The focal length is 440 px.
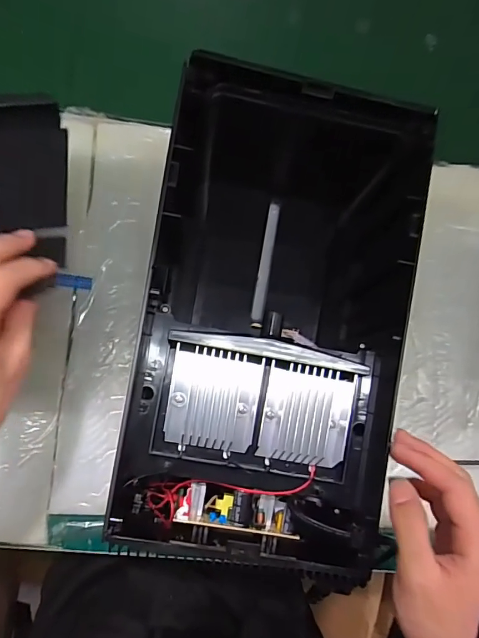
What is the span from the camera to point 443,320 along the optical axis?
485 mm

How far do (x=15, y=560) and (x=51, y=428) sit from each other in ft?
2.213

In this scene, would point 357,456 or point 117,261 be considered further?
point 117,261

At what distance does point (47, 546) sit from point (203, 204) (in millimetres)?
362

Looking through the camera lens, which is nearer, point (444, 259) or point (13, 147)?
point (13, 147)

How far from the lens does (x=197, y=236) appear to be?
0.439 meters

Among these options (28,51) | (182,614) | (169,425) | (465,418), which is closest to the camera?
(169,425)

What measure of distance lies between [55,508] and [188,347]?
225 millimetres

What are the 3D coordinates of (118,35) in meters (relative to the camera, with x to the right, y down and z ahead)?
(-0.132, -0.296, 0.524)

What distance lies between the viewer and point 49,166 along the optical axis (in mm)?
353

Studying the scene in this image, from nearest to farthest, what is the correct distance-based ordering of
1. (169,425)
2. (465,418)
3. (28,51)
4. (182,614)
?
(169,425) < (182,614) < (465,418) < (28,51)

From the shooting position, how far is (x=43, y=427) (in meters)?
0.406

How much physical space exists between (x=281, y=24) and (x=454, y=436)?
0.478 metres

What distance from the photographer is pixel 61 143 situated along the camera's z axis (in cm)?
36.5

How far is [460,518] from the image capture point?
0.821 ft

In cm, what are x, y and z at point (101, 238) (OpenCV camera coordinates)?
(-13.9, -7.6, 45.4)

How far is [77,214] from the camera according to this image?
45.0 centimetres

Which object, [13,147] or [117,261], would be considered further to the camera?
[117,261]

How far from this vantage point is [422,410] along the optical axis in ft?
1.497

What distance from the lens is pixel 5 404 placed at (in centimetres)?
26.9

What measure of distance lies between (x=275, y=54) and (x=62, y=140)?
276 mm

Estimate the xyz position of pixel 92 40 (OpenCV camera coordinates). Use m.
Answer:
(-0.160, -0.292, 0.523)

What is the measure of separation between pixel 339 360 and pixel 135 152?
307 millimetres
